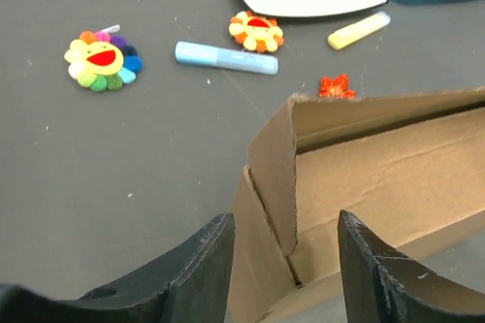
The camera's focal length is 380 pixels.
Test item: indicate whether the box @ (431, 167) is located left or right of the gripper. Should be right.
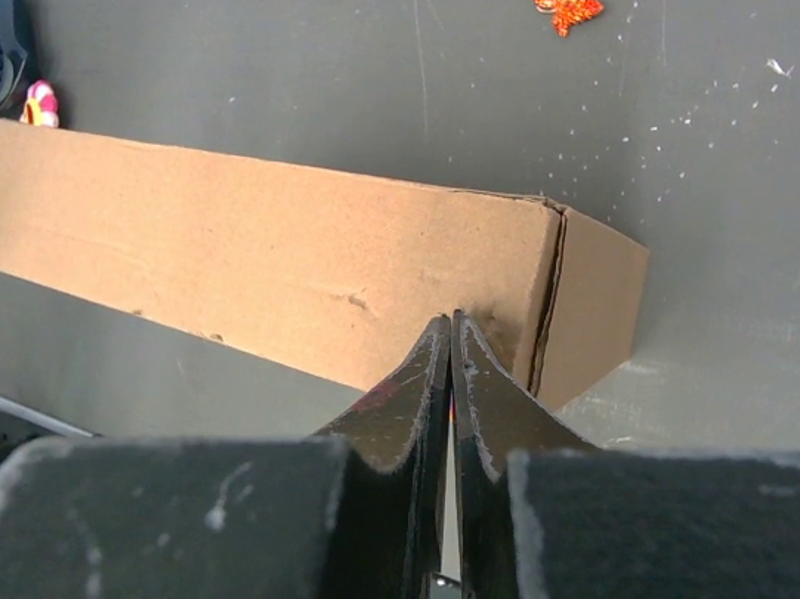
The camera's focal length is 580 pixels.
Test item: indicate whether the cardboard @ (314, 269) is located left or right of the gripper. Should be left.
